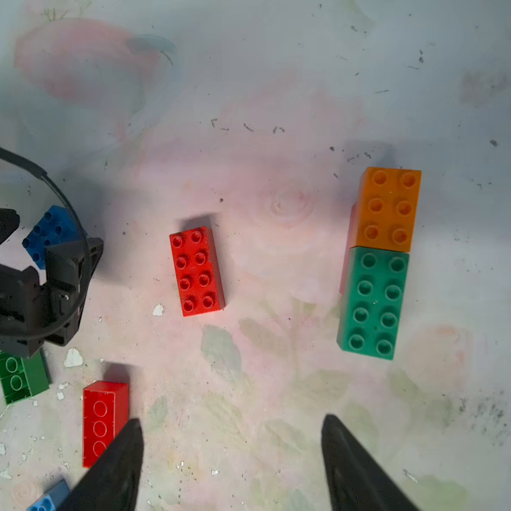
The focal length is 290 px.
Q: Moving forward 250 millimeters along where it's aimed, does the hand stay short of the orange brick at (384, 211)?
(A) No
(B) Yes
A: (A)
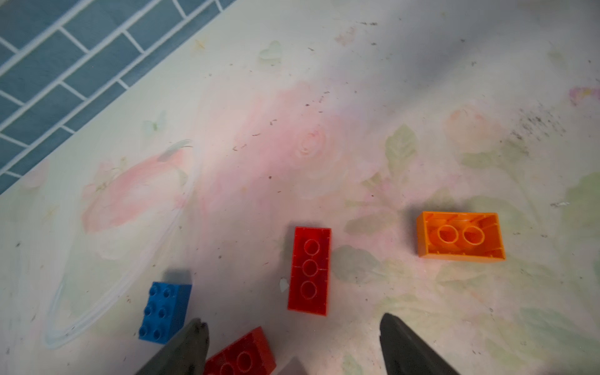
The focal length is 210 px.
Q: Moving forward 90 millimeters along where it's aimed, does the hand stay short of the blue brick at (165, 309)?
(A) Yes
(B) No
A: (B)
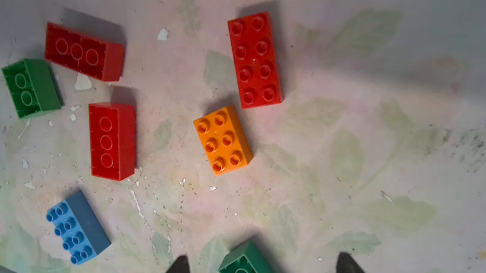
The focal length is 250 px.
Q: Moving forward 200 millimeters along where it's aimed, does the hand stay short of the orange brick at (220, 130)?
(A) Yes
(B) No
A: (B)
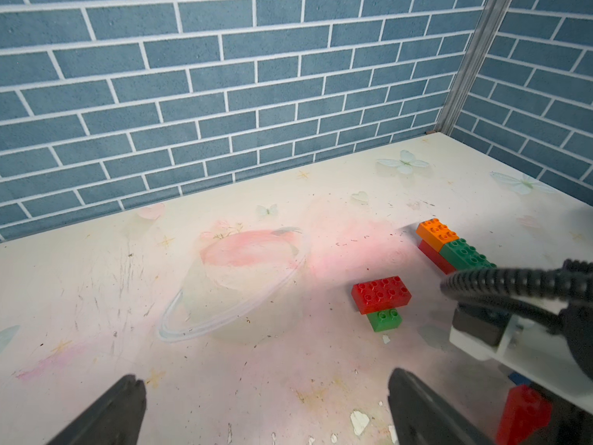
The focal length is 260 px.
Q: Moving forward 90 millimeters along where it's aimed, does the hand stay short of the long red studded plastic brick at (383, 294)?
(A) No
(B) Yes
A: (B)
